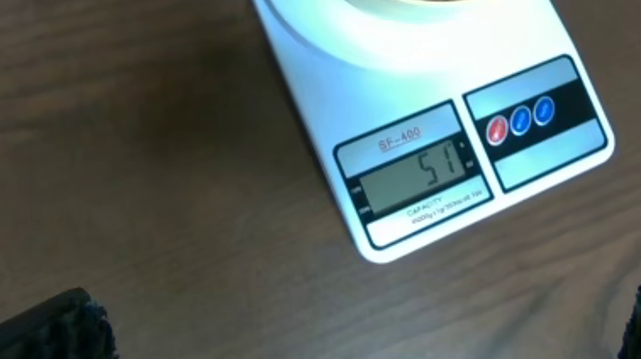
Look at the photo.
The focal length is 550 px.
fingers to the scale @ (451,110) how far
Reply in plain English.
=> It's 0.196 m.
